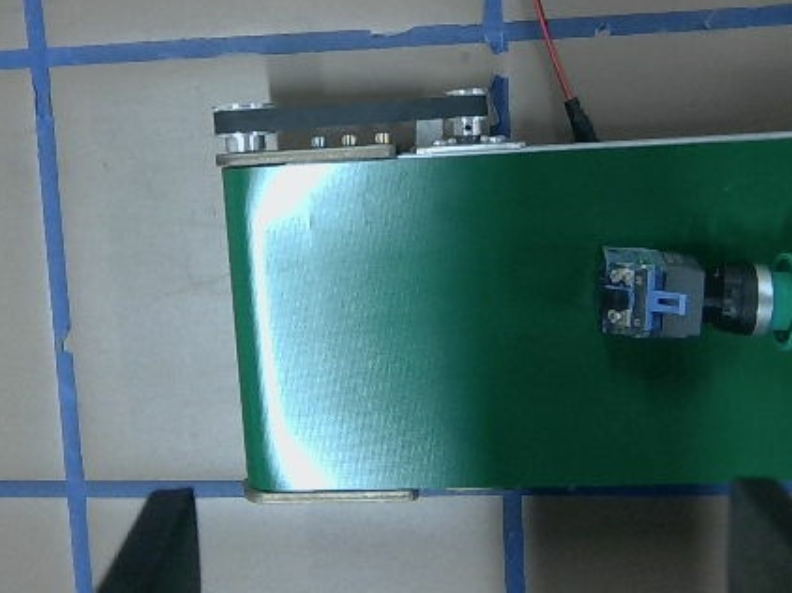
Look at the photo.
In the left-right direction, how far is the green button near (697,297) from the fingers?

right 10.9 cm

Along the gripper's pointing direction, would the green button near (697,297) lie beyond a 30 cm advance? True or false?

false

